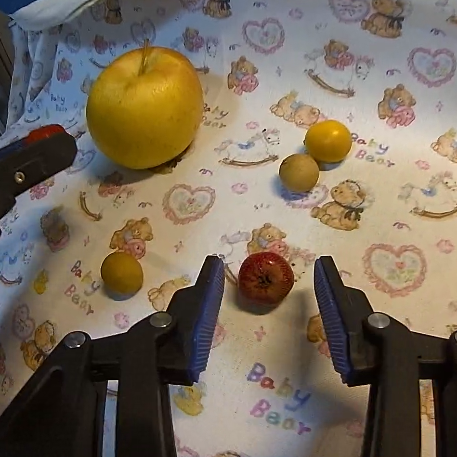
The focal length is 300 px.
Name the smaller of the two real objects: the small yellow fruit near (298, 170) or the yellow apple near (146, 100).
the small yellow fruit
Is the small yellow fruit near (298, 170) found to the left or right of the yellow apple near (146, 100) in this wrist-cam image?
right
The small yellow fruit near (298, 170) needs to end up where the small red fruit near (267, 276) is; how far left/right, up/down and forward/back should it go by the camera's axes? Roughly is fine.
left by 2 centimetres / down by 5 centimetres / back by 4 centimetres
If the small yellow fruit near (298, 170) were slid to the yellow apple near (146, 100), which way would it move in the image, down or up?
up
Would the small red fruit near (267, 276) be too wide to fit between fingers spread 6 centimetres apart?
no
